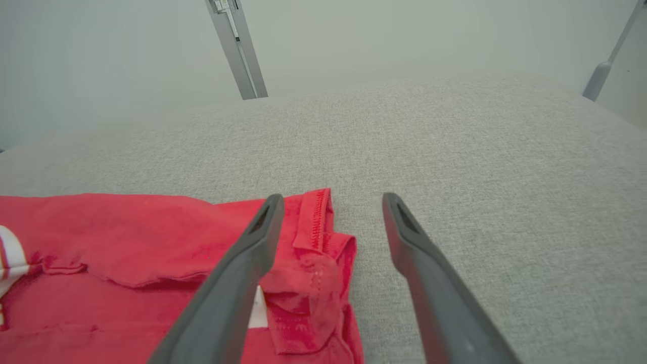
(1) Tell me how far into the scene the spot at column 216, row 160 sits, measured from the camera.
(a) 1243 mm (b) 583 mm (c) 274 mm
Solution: c
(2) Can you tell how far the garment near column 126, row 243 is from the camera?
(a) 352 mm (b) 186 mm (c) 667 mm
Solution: b
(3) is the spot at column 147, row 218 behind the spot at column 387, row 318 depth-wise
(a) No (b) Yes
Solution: b
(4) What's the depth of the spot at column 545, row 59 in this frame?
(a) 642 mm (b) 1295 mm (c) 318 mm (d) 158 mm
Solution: a
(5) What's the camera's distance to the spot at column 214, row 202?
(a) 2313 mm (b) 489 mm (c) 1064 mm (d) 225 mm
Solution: d
